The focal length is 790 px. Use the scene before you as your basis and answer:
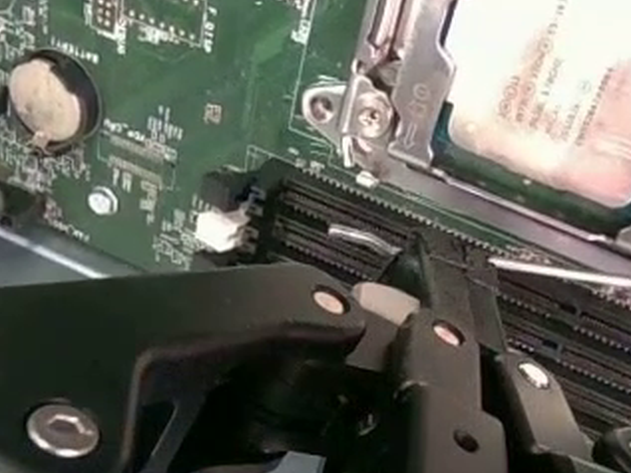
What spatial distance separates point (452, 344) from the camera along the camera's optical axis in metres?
0.117

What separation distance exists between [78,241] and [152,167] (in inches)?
1.48

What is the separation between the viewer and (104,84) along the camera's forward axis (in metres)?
0.194

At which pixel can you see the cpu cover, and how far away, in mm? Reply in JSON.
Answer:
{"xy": [401, 18], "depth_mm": 151}

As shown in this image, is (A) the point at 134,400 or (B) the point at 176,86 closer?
(A) the point at 134,400

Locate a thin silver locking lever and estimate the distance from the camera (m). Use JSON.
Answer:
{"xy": [610, 277], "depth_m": 0.159}

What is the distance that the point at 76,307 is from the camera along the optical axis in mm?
87

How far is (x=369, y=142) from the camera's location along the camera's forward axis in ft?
0.548

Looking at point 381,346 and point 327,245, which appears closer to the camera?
point 381,346

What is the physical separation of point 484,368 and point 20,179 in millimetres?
147

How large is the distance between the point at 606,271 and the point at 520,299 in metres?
0.020

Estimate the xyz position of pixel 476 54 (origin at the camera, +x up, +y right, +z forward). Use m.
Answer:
(0.033, 0.030, 0.147)

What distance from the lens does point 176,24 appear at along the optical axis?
17.9 cm

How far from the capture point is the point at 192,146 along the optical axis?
0.628 feet

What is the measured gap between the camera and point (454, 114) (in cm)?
15.3

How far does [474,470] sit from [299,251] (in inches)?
4.24

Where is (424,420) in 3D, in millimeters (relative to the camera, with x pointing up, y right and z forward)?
(-21, 13, 89)

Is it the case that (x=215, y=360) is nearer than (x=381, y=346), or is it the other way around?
(x=215, y=360)

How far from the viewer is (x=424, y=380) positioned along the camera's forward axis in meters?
0.102
